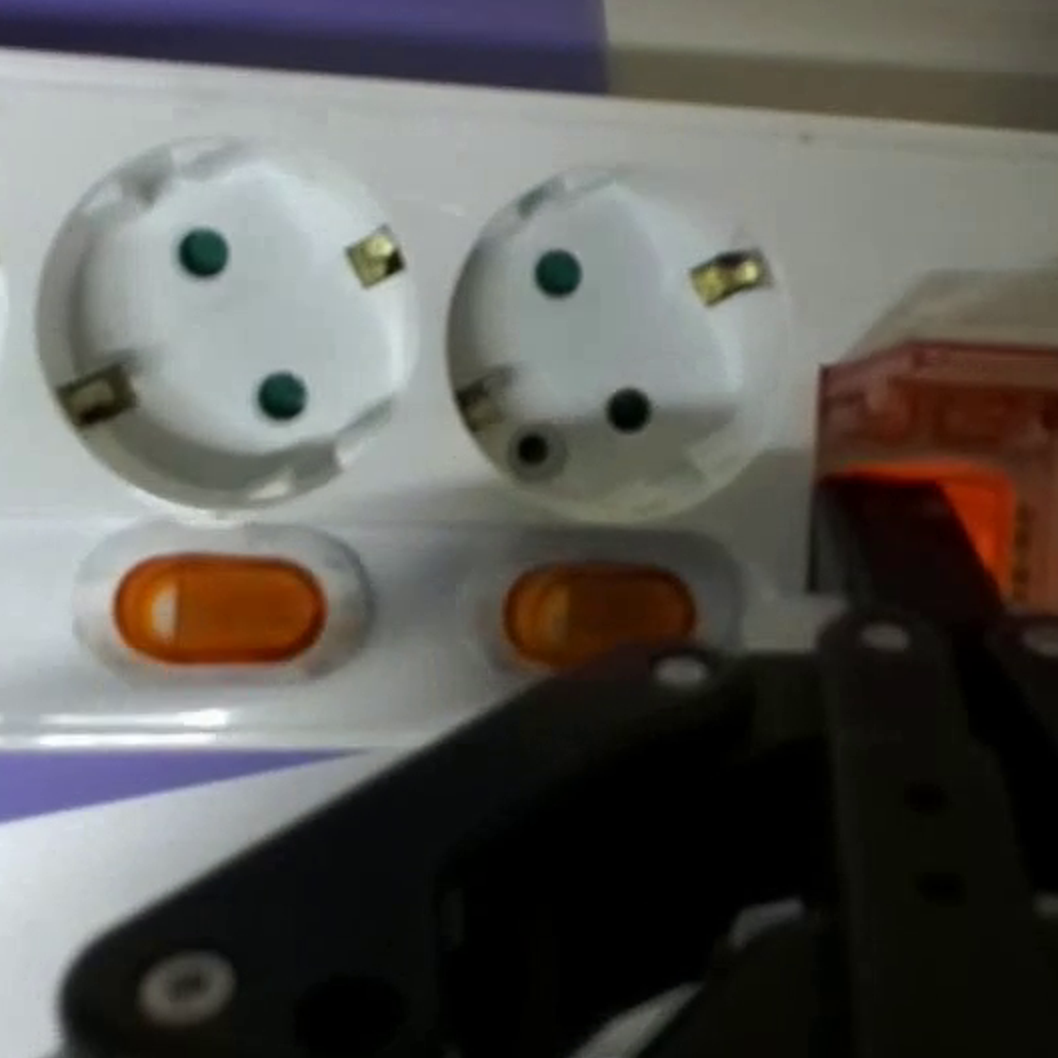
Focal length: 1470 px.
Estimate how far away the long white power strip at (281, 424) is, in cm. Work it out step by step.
True size ≈ 7.3 cm
Opposite edges: (281, 75), (281, 743)
Apparent size = 743 − 75 = 668 px
Distance = focal length × true size / apparent size = 1470 × 7.3 / 668 = 16.1 cm
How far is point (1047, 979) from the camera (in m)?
0.079
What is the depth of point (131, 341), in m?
0.169
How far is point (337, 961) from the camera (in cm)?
8.8
